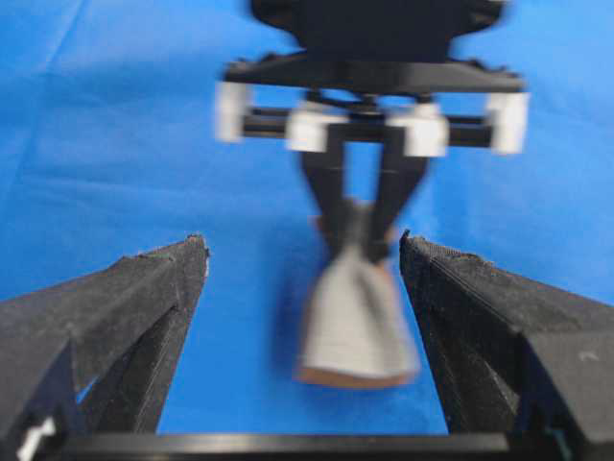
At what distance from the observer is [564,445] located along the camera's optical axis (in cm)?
8.3

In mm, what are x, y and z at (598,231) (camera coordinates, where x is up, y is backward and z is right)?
(-3, -378, 188)

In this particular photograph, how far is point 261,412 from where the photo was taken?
0.310m

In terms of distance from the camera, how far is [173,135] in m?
0.405

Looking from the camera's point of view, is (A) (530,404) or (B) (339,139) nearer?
(A) (530,404)

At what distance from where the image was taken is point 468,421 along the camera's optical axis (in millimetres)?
122

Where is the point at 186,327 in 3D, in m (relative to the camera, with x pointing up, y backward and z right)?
(-0.025, -0.151, -0.027)

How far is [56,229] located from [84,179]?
3.9 cm

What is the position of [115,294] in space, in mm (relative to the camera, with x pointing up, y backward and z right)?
(-13, -113, -34)

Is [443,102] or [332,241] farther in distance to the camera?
[443,102]

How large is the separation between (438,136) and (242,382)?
0.161 m

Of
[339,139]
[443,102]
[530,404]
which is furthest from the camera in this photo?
[443,102]

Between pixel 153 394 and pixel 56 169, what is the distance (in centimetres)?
29.2

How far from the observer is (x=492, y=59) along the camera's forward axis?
453 millimetres

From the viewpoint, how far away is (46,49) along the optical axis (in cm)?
43.4

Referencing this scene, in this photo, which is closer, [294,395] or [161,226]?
[294,395]

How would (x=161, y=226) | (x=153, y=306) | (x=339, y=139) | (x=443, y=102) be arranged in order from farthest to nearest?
(x=443, y=102) → (x=161, y=226) → (x=339, y=139) → (x=153, y=306)

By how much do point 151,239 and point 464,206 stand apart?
0.638 feet

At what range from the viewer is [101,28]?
1.467 feet

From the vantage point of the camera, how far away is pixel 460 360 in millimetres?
132

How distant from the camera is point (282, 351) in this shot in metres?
0.329

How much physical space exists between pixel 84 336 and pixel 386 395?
9.69 inches

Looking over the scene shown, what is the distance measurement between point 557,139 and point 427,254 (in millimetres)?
322
